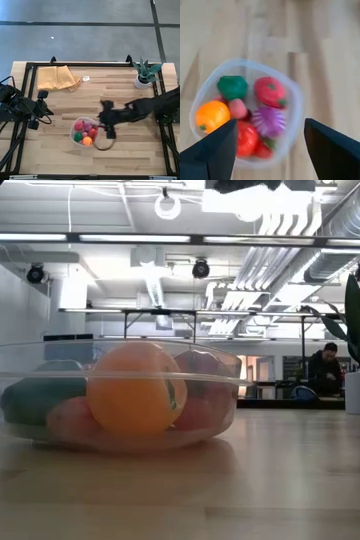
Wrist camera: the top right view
For the fingertips to be even with the produce at <243, 114>, the arm must advance 15.4 cm.
The sideways correction needed to align the end effector with the produce at <243, 114> is 3.2 cm left.
